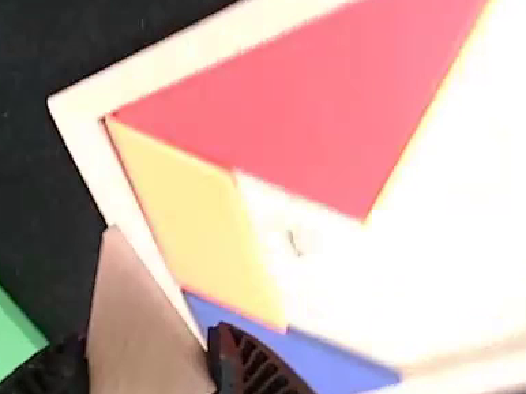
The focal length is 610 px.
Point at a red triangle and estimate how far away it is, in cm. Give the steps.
Pixel: (316, 111)
Edge pixels: (308, 22), (382, 184)
Apparent size = √((382 - 308)² + (184 - 22)²) = 178 px
Real size ≈ 4.5 cm
Distance = focal length · real size / apparent size = 610 · 4.5 / 178 = 15.4 cm
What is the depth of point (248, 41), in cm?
14.9
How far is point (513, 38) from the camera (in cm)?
14.4
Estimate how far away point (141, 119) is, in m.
0.161
